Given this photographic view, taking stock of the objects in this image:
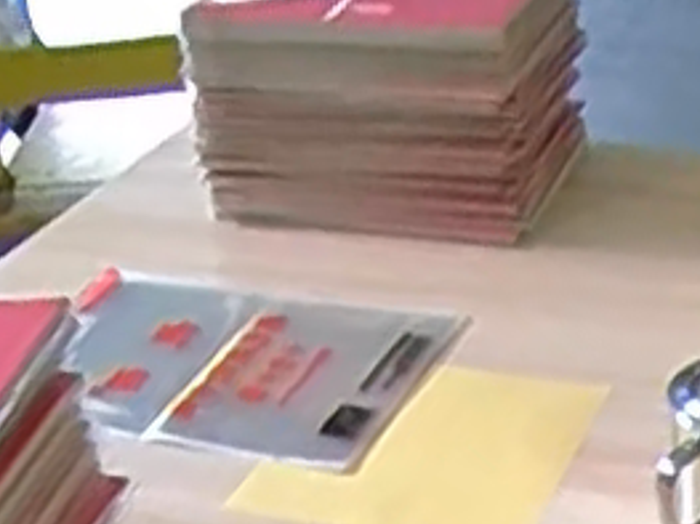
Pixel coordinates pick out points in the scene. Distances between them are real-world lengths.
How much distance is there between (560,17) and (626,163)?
153 millimetres

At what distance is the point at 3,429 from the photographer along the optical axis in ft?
1.689

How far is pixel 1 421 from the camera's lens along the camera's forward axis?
0.512 m

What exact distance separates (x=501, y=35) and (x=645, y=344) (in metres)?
0.286

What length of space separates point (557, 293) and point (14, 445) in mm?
713

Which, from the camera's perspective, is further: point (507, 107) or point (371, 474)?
point (507, 107)

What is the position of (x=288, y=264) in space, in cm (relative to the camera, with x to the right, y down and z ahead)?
(-5.0, 0.2, 126.9)

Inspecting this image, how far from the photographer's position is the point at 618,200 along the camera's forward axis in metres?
1.314

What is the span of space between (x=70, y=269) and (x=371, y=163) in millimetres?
256

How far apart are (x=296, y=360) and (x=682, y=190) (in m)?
0.397

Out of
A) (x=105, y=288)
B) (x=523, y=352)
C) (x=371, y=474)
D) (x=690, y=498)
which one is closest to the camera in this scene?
(x=690, y=498)

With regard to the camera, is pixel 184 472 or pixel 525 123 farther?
pixel 525 123

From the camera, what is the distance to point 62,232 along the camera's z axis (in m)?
1.300

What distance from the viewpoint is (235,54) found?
126.3cm

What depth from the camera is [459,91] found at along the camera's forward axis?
4.096 feet

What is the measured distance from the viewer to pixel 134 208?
1.293 metres

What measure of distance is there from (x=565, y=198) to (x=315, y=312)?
273mm

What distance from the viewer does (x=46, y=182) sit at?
8.899 feet

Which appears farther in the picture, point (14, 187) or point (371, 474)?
point (14, 187)

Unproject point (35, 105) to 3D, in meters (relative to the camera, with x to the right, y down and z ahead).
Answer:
(-0.582, -0.291, 2.909)

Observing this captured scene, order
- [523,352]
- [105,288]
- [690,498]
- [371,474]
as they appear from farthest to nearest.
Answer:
[105,288]
[523,352]
[371,474]
[690,498]

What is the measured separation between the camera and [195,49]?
128.5cm

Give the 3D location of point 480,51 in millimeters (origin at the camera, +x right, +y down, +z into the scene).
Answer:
(104, -167, 1238)
